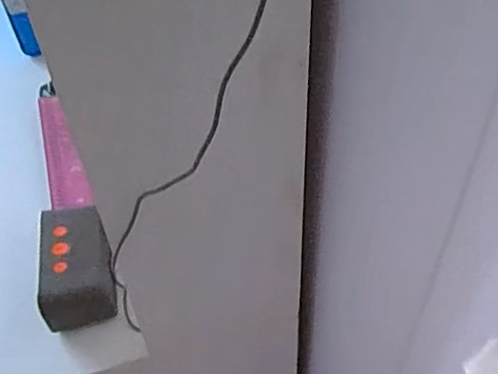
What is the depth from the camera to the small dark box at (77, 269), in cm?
59.9
